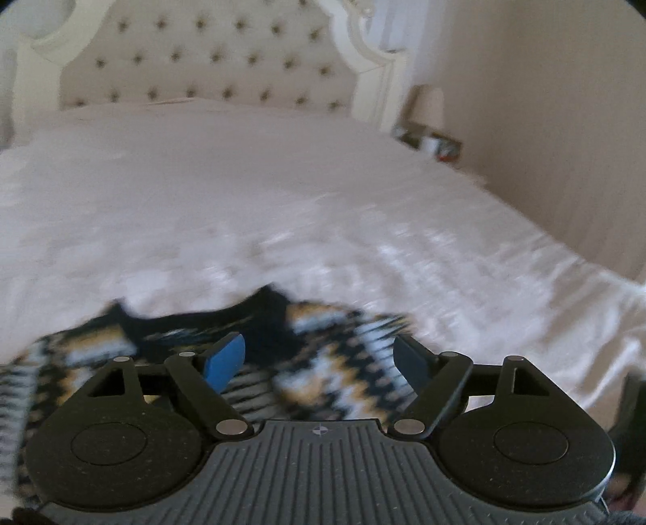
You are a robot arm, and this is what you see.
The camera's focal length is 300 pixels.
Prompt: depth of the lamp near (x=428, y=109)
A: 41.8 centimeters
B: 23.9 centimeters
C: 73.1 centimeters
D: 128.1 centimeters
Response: D

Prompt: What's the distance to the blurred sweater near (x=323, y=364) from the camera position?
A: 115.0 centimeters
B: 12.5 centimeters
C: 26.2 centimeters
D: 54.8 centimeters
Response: C

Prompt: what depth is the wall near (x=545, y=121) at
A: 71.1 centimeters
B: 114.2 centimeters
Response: B

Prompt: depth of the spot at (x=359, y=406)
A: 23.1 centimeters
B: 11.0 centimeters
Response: A

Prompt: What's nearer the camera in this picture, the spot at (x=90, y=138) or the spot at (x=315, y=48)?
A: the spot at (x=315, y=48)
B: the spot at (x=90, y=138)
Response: B

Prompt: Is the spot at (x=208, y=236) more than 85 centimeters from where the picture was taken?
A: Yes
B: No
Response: B

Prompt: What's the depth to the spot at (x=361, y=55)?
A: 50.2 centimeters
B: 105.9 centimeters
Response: B

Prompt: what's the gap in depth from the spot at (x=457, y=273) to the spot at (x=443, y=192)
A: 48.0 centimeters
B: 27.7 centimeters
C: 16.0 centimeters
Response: B

